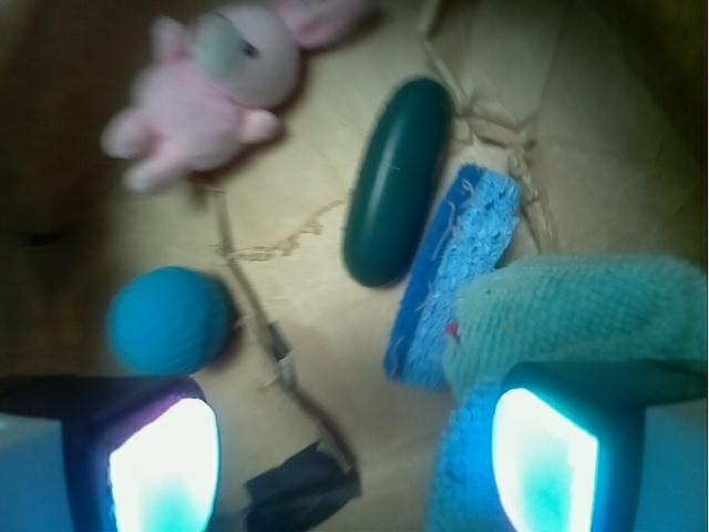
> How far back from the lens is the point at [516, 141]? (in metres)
0.120
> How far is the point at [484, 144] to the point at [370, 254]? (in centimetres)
5.4
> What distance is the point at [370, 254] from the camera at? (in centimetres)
12.1
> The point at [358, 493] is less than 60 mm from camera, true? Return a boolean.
false
